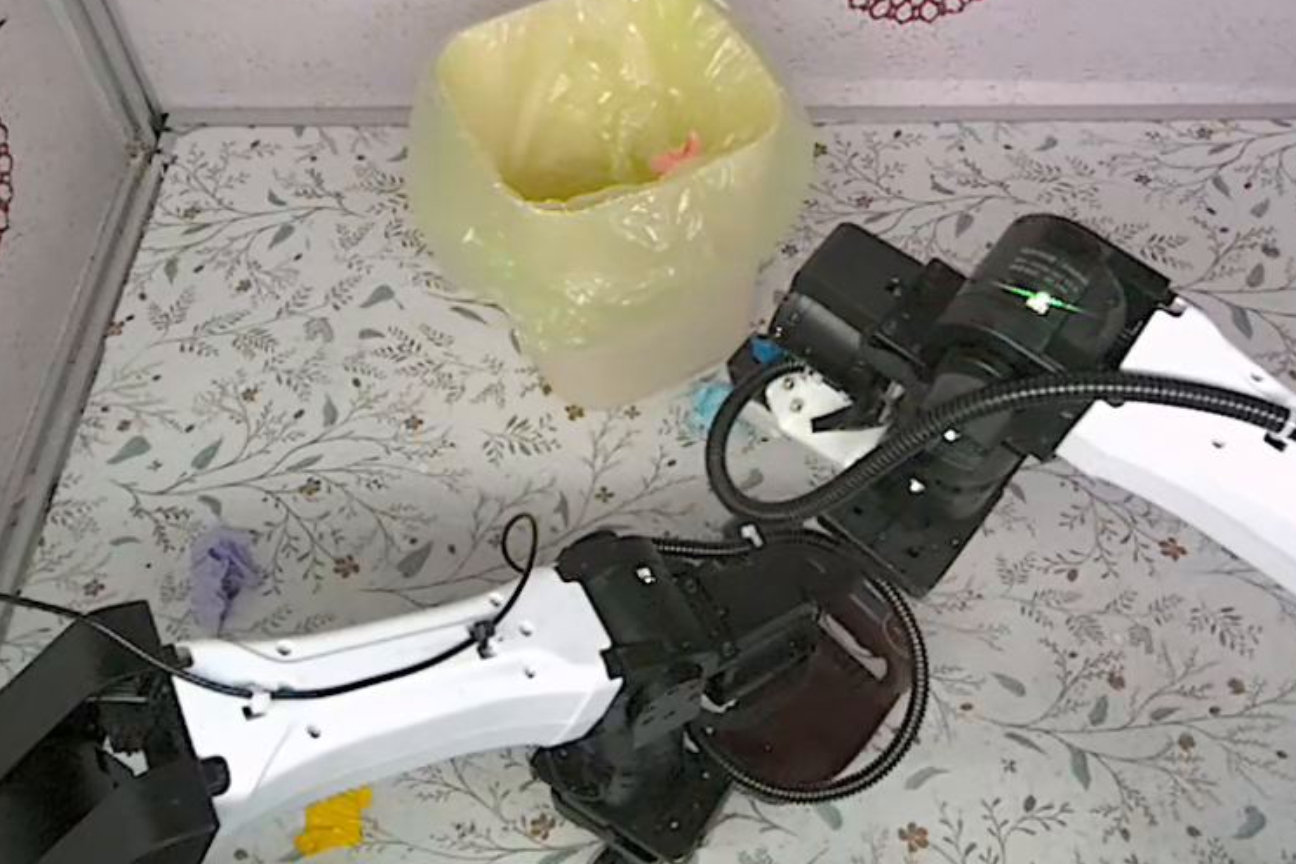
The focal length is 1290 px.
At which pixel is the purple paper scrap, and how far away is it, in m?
(225, 569), 0.929 m
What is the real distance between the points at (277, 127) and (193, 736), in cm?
85.9
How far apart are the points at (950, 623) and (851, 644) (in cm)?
13.7
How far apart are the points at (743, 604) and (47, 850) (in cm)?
32.4
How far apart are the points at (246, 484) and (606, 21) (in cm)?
44.8
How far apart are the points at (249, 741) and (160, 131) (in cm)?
92.2
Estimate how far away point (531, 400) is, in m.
1.04
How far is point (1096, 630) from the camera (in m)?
0.92
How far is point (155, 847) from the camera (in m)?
0.41
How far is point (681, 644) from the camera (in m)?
0.57
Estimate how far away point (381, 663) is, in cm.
49.6
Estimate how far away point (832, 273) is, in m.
0.55
